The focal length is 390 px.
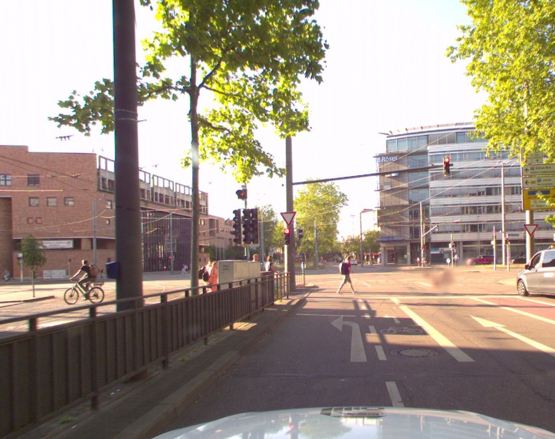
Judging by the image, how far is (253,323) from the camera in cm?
888

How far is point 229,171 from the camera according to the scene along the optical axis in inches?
436

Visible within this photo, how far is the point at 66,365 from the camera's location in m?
3.63

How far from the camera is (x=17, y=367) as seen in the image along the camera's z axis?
10.4 ft

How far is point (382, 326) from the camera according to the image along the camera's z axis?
842 centimetres

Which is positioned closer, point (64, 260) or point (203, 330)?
point (203, 330)

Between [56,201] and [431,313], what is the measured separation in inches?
2851

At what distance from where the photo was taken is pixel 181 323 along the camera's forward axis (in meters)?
5.87

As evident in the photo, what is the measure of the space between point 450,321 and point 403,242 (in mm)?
66480

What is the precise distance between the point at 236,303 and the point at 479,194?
69577mm

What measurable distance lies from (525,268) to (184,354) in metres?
13.3

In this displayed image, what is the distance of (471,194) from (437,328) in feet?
221

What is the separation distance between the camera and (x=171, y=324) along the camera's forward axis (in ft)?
18.3

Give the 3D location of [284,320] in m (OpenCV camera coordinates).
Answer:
(0.22, 2.51, 9.78)

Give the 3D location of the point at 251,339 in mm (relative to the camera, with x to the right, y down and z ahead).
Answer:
(-424, 2145, 7087)

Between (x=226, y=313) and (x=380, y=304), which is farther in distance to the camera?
(x=380, y=304)

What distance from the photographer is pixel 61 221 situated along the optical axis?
232 ft

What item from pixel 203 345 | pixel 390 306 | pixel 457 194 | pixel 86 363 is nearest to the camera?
pixel 86 363

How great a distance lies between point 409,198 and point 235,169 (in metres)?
66.1

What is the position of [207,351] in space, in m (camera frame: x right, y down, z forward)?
(-1.05, 2.04, 6.22)

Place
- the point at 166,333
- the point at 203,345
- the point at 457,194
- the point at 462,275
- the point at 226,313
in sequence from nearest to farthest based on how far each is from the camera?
the point at 166,333 < the point at 203,345 < the point at 226,313 < the point at 462,275 < the point at 457,194

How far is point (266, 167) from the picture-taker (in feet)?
36.0

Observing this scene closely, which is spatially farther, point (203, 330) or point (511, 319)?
point (511, 319)
